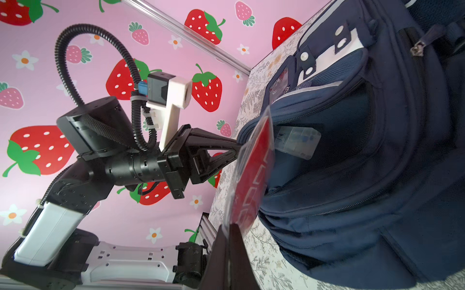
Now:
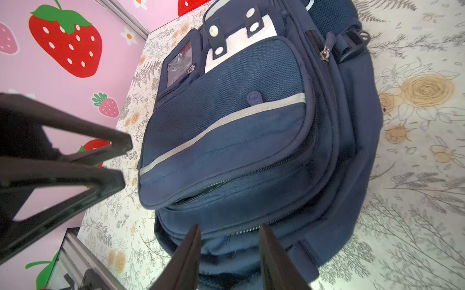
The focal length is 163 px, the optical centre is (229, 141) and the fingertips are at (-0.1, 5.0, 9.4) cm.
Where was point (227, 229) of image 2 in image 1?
[302, 210]
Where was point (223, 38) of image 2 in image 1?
[313, 59]
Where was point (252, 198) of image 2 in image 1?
[325, 187]
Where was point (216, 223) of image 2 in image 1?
[295, 205]
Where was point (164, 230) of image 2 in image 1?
[261, 211]
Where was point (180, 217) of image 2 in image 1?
[270, 200]
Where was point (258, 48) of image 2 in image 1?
[342, 62]
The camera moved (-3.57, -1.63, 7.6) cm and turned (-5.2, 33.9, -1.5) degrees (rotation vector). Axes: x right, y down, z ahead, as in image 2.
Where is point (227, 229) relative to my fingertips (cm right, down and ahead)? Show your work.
Same point in image 1: (302, 210)
Lens distortion: small
With the camera's turn undone = (302, 210) rotated by (5.2, -33.9, 1.5) degrees = (199, 189)
Shift in y = 189 − 229 = -40 px
Pixels from centre = 189 − 141 = 48 px
Depth = (focal length × move down − pixels from centre × move ahead) / shift = (163 × (-1.63) − 48 × 7.6) / (-40) = (-265.69 − 364.8) / (-40) = -630.49 / (-40) = 15.8 cm
Right of the camera ≈ -0.3 cm
Down from the camera ≈ 8.0 cm
Offset = (right, down, depth) − fingertips = (-0.3, 8.0, 15.8) − (-0.1, 5.0, 9.4) = (-0.2, 3.0, 6.4) cm
Between the fingers? no
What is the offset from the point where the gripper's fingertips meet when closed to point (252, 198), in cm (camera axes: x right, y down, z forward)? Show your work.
Same point in image 1: (325, 187)
Lens distortion: small
With the camera's turn undone = (325, 187) rotated by (5.2, -33.9, 1.5) degrees = (218, 167)
Shift in x = 218 − 252 = -34 px
Pixels from centre = 218 − 229 = -11 px
Depth = (focal length × move right − pixels from centre × move ahead) / shift = (163 × (-3.57) − (-11) × 7.6) / (-34) = (-581.91 − (-83.6)) / (-34) = -498.31 / (-34) = 14.7 cm
Right of the camera ≈ 2.1 cm
Down from the camera ≈ 4.8 cm
Offset = (right, down, depth) − fingertips = (2.1, 4.8, 14.7) − (-0.1, 5.0, 9.4) = (2.2, -0.2, 5.3) cm
Between the fingers? no
